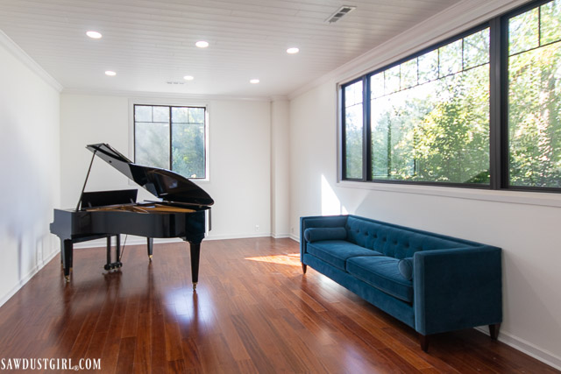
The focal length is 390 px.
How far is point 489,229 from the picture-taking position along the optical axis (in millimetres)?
3201

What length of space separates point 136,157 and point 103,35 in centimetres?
339

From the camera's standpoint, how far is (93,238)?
4.89m

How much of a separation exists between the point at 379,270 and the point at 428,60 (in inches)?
89.1

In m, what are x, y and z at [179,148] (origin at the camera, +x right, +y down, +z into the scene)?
(-1.92, -0.73, 7.45)

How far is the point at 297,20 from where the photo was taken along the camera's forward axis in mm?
3736

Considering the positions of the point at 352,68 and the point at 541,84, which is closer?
the point at 541,84

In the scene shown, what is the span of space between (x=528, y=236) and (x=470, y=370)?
1.06 meters

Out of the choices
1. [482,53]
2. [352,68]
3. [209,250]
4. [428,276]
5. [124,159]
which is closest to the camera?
[428,276]

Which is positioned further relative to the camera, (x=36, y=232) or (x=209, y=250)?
(x=209, y=250)

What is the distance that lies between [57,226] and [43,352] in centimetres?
210

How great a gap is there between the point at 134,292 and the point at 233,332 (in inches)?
63.8

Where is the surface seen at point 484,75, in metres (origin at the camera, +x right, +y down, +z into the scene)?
(1.74, -0.95, 3.36)

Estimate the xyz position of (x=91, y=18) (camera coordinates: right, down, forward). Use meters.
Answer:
(-1.74, -1.55, 3.62)

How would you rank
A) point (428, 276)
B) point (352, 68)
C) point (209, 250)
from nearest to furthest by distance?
1. point (428, 276)
2. point (352, 68)
3. point (209, 250)

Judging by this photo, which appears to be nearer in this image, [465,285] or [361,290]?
[465,285]

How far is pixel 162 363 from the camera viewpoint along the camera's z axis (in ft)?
8.89

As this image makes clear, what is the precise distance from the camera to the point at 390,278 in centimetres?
319

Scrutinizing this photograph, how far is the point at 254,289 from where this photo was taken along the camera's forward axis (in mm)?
4414

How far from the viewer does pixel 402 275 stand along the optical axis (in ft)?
10.1

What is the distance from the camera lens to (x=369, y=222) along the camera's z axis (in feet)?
15.1

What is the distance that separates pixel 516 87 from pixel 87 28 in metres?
3.91

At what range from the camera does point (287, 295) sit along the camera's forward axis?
4195 millimetres
